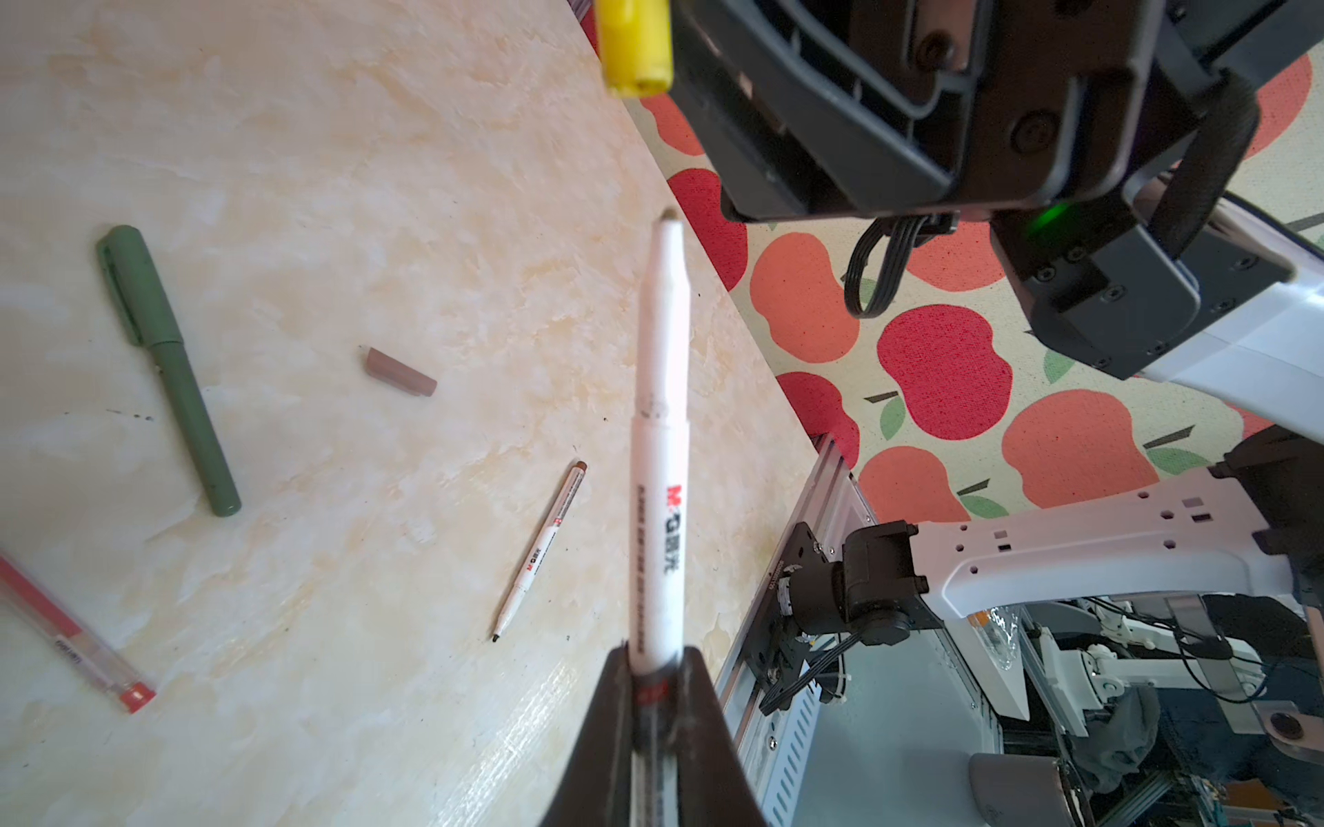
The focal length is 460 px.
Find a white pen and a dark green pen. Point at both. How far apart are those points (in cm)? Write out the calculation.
White pen: at (535, 558), depth ≈ 30.9 cm
Dark green pen: at (121, 251), depth ≈ 21.5 cm
Offset in the image plane ≈ 23.5 cm
Depth offset = 30.9 - 21.5 = 9.4 cm
Total distance = √(offset in the image plane² + depth offset²) = √(23.5² + 9.4²) = 25.3 cm
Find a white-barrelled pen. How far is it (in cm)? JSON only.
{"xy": [659, 432], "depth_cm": 7.6}
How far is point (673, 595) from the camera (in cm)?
8.0
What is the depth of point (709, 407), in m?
0.532
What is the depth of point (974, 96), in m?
0.092
